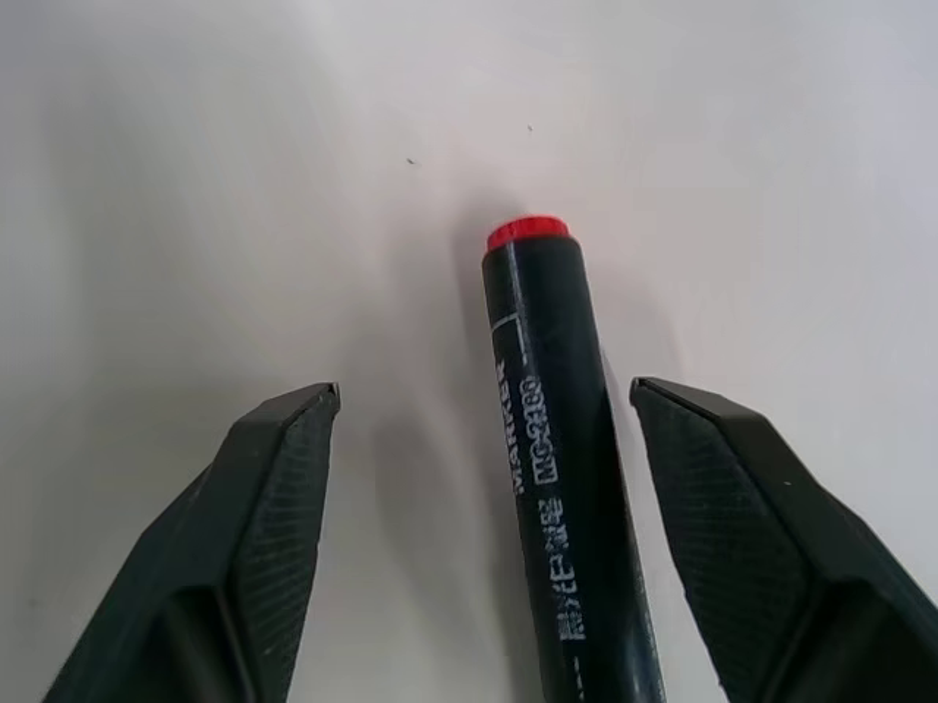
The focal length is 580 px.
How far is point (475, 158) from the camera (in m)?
0.123
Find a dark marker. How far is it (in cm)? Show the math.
Location: (564, 482)
Opposite edges: (510, 475), (617, 455)
Size in the image = sqrt((617 - 510)**2 + (475 - 455)**2) = 109 px
True size ~ 1.8 cm
Depth = focal length * true size / size in the image = 580 * 1.8 / 109 = 9.6 cm
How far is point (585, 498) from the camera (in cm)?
9.1
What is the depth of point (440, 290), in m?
0.116
